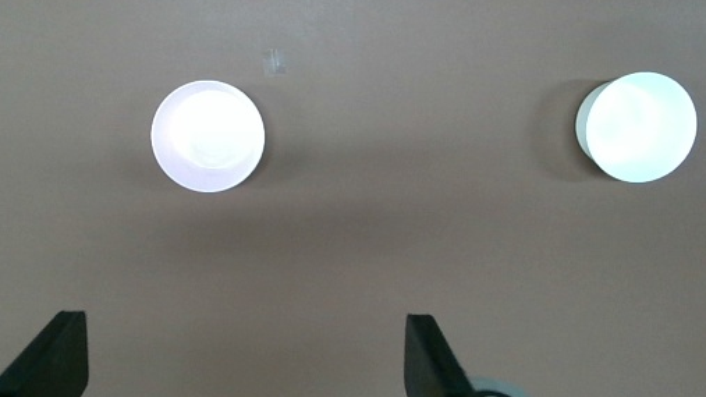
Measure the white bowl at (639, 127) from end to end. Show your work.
Real size ≈ 12.2 cm
Endpoints: (620, 77), (654, 180)
Size in the image = √((654 - 620)² + (180 - 77)²) = 108 px
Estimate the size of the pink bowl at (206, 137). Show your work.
Real size ≈ 12.4 cm
Endpoints: (151, 137), (265, 137)
Size in the image = 265 - 151 = 114 px
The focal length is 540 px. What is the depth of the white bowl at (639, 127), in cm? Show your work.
Distance from the camera = focal length × real size / size in the image = 540 × 12.2 / 108 = 61.0 cm
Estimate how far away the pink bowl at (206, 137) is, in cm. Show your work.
Distance from the camera = focal length × real size / size in the image = 540 × 12.4 / 114 = 58.7 cm
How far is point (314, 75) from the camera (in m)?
0.603
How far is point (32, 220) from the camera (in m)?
0.620
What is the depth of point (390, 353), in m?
0.633
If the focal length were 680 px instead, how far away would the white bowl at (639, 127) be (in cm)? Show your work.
Distance from the camera = focal length × real size / size in the image = 680 × 12.2 / 108 = 76.8 cm
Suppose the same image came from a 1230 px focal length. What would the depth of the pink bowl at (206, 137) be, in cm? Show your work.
Distance from the camera = focal length × real size / size in the image = 1230 × 12.4 / 114 = 133.8 cm
